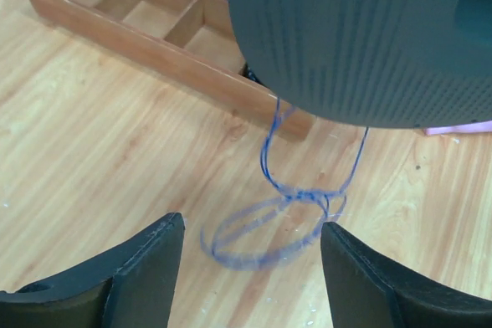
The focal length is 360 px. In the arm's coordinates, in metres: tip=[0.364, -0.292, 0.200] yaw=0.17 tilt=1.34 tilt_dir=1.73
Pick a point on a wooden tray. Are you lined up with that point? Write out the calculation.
Wooden tray: at (154, 17)
Where the gripper would land, going straight down: (243, 298)
Error right in the picture: about -0.117 m
Error up in the picture: about 0.316 m
Picture right, in the arm's axes = (cos(yaw), sin(yaw)) = (cos(0.17), sin(0.17)) = (0.986, 0.169)
Picture up, in the arm's axes = (-sin(yaw), cos(yaw)) = (-0.169, 0.986)
Move = error right * picture right + error up * picture up = -0.117 * (0.986, 0.169) + 0.316 * (-0.169, 0.986) = (-0.169, 0.292) m
Target = tip + move = (0.364, -0.292) + (-0.169, 0.292) = (0.195, 0.000) m
Distance to move = sqrt((-0.169)^2 + 0.292^2) = 0.337 m
Lined up (within 0.02 m)? 0.337 >= 0.02, so no
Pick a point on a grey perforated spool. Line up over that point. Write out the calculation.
Grey perforated spool: at (396, 52)
Where the gripper would land, going straight down: (243, 298)
Error right in the picture: about 0.051 m
Error up in the picture: about 0.054 m
Picture right, in the arm's axes = (cos(yaw), sin(yaw)) = (cos(0.17), sin(0.17)) = (0.986, 0.169)
Picture up, in the arm's axes = (-sin(yaw), cos(yaw)) = (-0.169, 0.986)
Move = error right * picture right + error up * picture up = 0.051 * (0.986, 0.169) + 0.054 * (-0.169, 0.986) = (0.041, 0.062) m
Target = tip + move = (0.364, -0.292) + (0.041, 0.062) = (0.405, -0.230) m
Distance to move = sqrt(0.041^2 + 0.062^2) = 0.074 m
Lined up to begin with (within 0.02 m)? 0.074 >= 0.02, so no
